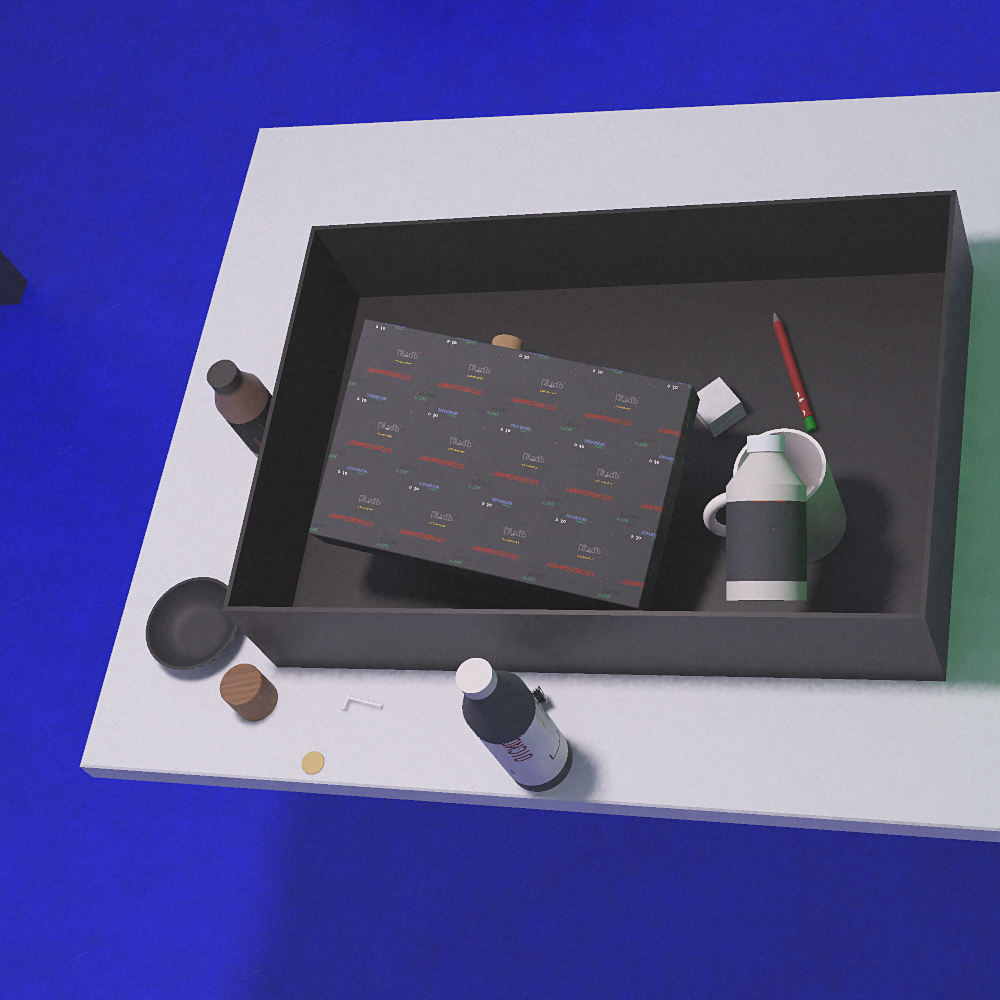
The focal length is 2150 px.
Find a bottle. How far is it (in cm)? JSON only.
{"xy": [513, 726], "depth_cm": 169.8}
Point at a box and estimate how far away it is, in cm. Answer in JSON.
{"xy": [506, 465], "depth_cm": 181.4}
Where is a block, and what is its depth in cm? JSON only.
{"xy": [718, 407], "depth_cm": 189.9}
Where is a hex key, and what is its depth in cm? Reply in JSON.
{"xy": [360, 701], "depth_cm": 189.6}
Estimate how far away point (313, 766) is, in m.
1.882
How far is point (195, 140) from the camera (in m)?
3.144
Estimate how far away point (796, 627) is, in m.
1.691
